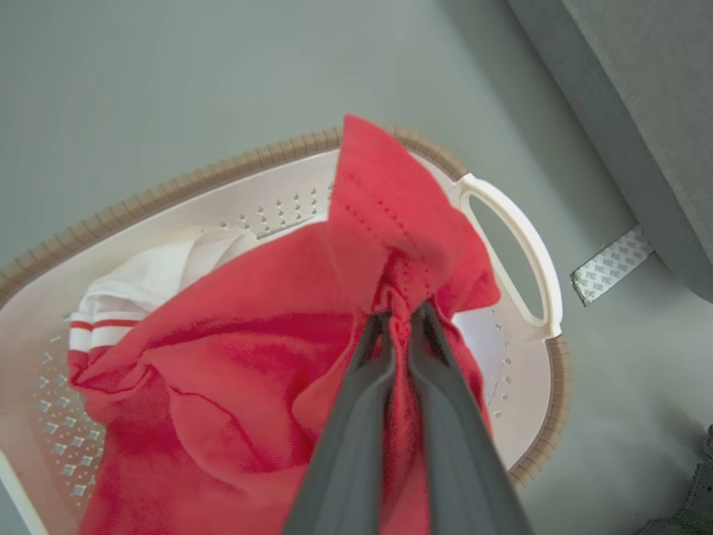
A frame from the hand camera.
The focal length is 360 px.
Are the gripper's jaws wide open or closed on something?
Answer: Closed on something
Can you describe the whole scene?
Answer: A gripper with two dark grey fingers pinches a piece of red fabric over a pale plastic basket with a tan rim and a white handle. A white cloth item with red stripes also lies in the basket. The basket stands on a grey-green floor, with a grey piece of furniture and a patterned silvery strip at the right.
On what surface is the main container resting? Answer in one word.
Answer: Floor
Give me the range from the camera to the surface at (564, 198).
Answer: around 415 mm
